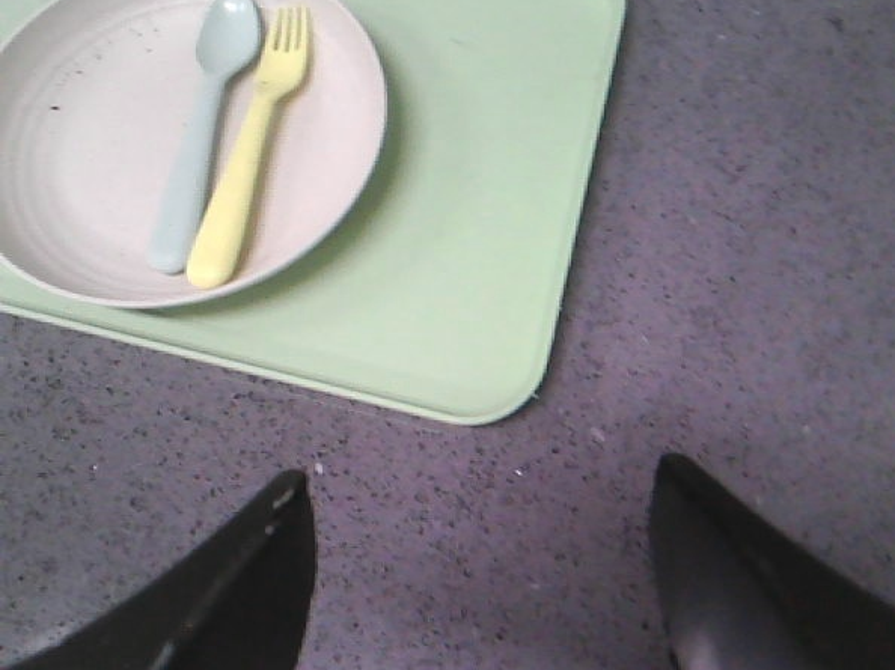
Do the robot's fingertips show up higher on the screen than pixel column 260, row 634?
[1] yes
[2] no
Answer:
1
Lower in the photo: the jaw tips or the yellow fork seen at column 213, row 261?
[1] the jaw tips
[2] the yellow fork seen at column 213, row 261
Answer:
1
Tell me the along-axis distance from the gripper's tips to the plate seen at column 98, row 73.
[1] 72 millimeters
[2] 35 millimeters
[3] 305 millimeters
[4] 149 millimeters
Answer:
3
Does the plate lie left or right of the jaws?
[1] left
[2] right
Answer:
1
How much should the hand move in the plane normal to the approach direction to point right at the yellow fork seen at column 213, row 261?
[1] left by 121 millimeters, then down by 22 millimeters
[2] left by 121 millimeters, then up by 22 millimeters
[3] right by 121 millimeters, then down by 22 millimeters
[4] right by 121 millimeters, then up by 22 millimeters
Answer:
1
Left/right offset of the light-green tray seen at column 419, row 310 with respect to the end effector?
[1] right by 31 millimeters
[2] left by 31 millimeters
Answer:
2
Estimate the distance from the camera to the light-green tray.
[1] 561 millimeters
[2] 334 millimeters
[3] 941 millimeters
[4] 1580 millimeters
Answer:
2
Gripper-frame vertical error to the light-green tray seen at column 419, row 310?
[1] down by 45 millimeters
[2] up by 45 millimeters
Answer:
1
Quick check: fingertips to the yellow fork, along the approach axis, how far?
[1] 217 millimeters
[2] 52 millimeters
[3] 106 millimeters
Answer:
1
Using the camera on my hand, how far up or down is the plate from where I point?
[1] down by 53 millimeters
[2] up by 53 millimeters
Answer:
2
